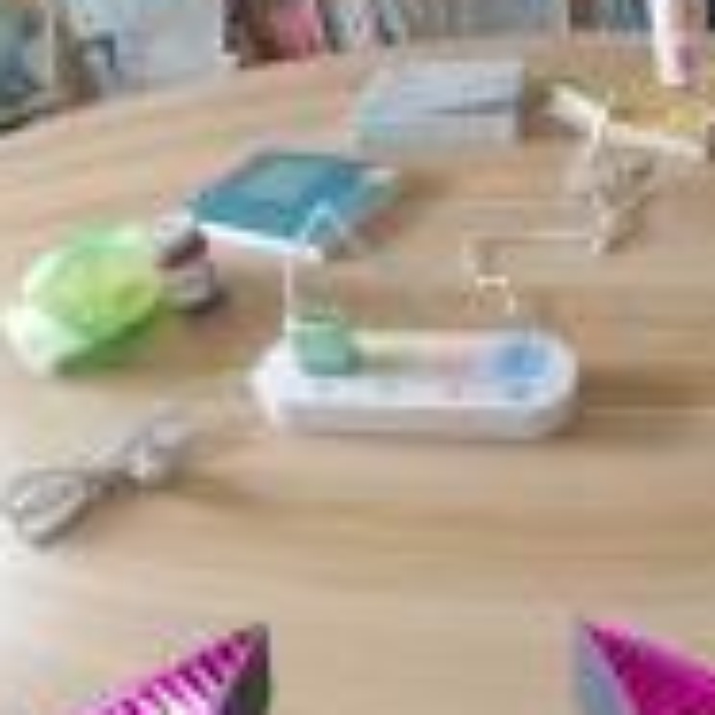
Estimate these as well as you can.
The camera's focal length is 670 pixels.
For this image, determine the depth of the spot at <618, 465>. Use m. 0.411
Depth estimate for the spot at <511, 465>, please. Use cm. 43.4
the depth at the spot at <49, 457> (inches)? 21.6
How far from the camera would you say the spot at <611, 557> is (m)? 0.364
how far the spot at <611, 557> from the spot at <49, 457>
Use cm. 46.1
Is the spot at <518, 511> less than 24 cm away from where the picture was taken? no
